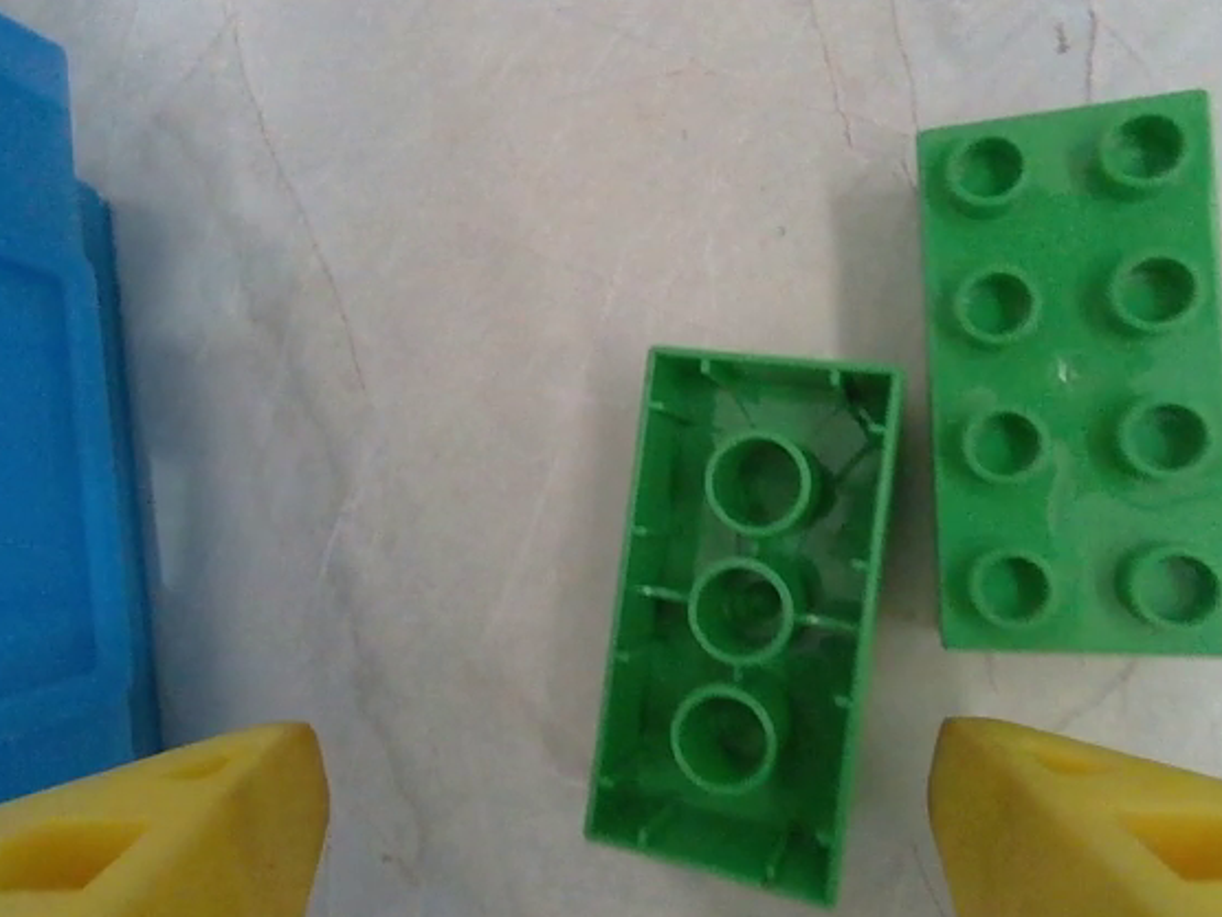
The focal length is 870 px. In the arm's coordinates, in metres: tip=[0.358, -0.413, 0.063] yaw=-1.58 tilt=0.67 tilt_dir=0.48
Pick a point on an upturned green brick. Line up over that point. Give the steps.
Upturned green brick: at (743, 619)
Going straight down, the gripper lands at: (669, 741)
Error right in the picture ≈ 0.008 m
Error up in the picture ≈ 0.015 m
Picture right, in the arm's axes = (cos(yaw), sin(yaw)) = (cos(-1.58), sin(-1.58)) = (-0.009, -1.000)
Picture up, in the arm's axes = (-sin(yaw), cos(yaw)) = (1.000, -0.009)
Move = error right × picture right + error up × picture up = 0.008 × (-0.009, -1.000) + 0.015 × (1.000, -0.009) = (0.015, -0.008) m
Goal = tip + move = (0.358, -0.413) + (0.015, -0.008) = (0.373, -0.421) m
Distance to move = √(0.015² + (-0.008)²) = 0.017 m
Already lined up (within 0.02 m)? 0.017 < 0.02, so yes
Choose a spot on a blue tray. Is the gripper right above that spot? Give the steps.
Blue tray: at (16, 506)
Going straight down, the gripper lands at: (669, 741)
Error right in the picture ≈ -0.095 m
Error up in the picture ≈ 0.031 m
Picture right, in the arm's axes = (cos(yaw), sin(yaw)) = (cos(-1.58), sin(-1.58)) = (-0.009, -1.000)
Picture up, in the arm's axes = (-sin(yaw), cos(yaw)) = (1.000, -0.009)
Move = error right × picture right + error up × picture up = -0.095 × (-0.009, -1.000) + 0.031 × (1.000, -0.009) = (0.032, 0.095) m
Goal = tip + move = (0.358, -0.413) + (0.032, 0.095) = (0.390, -0.318) m
Distance to move = √(0.032² + 0.095²) = 0.100 m
Lined up (within 0.02 m)? 0.100 ≥ 0.02, so no
